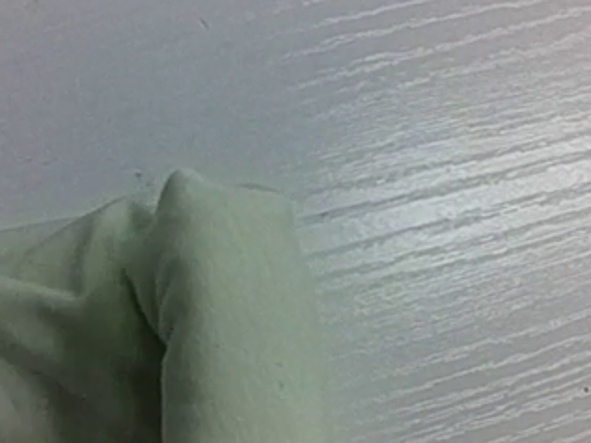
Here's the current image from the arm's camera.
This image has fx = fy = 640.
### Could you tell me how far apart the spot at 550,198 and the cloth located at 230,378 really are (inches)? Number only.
2.8

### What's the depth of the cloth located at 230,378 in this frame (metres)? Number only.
0.084

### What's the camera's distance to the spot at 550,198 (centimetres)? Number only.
11.6

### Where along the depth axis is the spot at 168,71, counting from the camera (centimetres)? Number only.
11.7

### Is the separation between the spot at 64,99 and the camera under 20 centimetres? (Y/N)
Y

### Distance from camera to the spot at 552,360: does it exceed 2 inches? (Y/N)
Y

